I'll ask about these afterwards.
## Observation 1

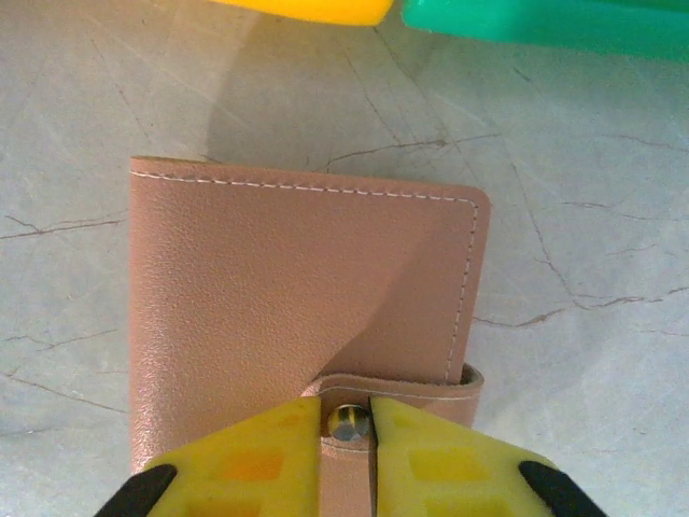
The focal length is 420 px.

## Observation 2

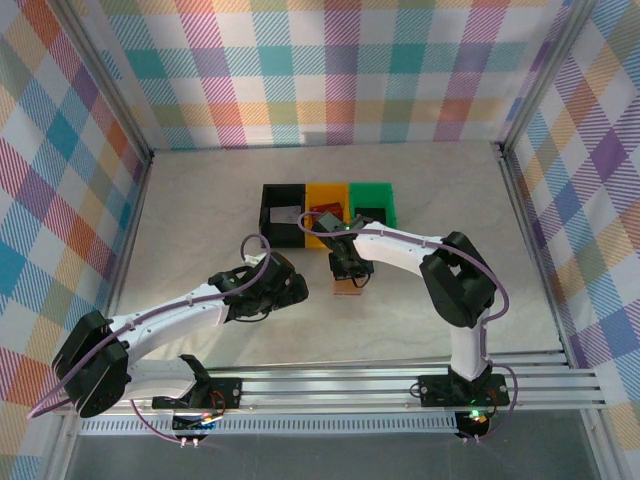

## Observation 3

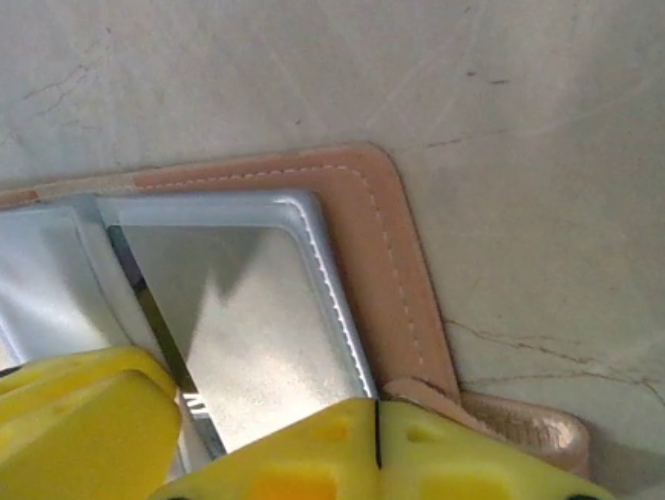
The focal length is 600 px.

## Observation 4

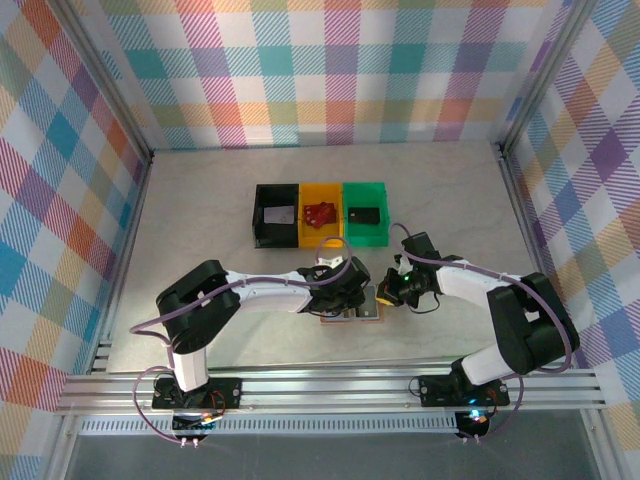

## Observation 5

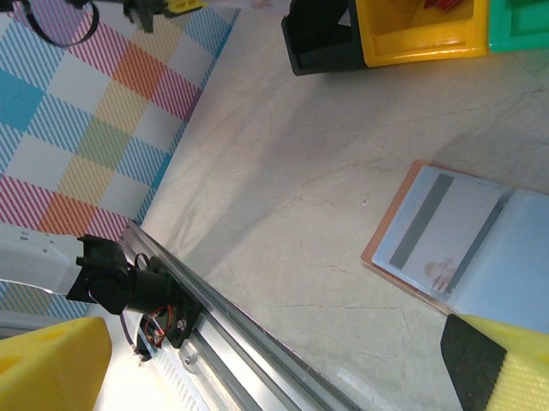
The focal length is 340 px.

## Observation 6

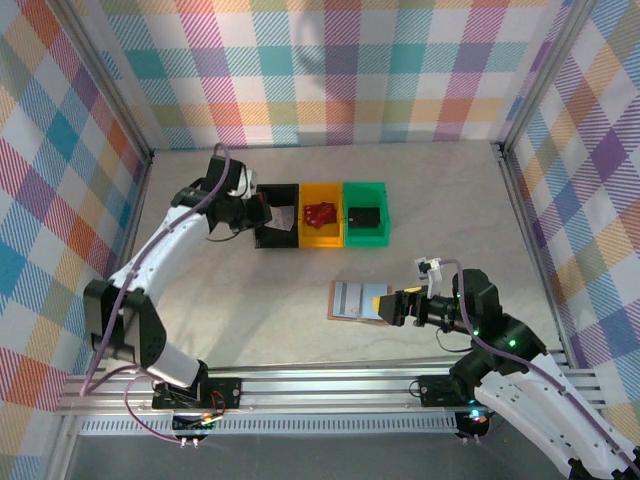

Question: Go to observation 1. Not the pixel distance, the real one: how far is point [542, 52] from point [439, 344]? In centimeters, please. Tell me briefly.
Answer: Straight line: 6.9 cm.

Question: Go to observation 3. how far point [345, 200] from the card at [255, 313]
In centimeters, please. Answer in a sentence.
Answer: They're about 3.1 cm apart.

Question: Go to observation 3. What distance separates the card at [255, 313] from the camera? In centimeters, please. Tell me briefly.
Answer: Approximately 10.3 cm.

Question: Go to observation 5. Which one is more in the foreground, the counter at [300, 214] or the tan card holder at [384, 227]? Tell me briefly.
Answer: The tan card holder, by the look of it.

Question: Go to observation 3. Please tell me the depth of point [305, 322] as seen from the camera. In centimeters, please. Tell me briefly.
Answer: Around 9.6 cm.

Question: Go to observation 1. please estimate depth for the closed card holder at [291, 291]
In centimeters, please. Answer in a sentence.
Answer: The camera is 8.4 cm from the closed card holder at [291, 291].

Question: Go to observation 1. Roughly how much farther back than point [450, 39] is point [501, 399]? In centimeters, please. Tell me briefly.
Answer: Something like 2.5 cm.

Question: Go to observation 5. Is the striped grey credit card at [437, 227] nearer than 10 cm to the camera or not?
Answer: No.

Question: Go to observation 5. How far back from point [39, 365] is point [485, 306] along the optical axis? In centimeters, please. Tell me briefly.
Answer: Looks like 14.9 cm.

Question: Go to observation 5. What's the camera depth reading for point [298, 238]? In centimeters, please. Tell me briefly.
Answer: About 37.8 cm.

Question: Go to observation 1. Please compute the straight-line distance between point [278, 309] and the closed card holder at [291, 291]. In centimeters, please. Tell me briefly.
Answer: 0.5 cm

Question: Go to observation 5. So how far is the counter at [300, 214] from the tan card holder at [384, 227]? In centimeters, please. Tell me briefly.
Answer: Looks like 11.3 cm.

